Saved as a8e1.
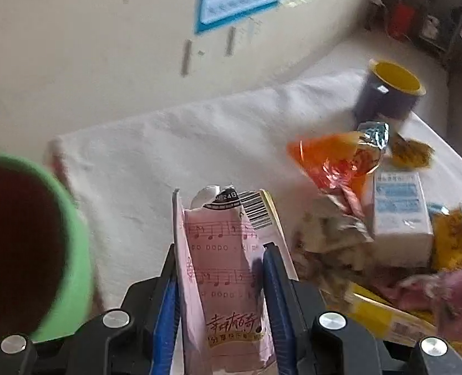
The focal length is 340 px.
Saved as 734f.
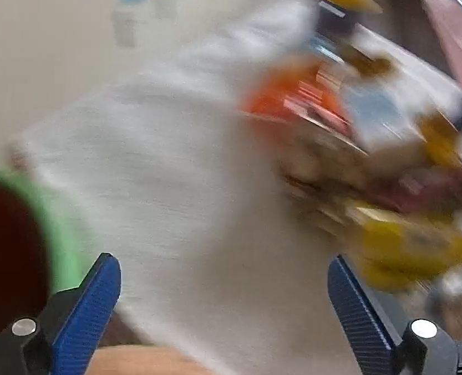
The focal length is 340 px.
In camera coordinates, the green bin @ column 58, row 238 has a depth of 210 millimetres.
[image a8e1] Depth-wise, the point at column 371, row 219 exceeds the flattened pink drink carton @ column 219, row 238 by 181 millimetres.
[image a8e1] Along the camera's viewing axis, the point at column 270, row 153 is 388 millimetres out.
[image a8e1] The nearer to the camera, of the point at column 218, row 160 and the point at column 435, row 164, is the point at column 218, row 160.
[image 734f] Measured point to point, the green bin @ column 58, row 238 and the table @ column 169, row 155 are 129 millimetres apart.
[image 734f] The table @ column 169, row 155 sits 303 millimetres from the camera.
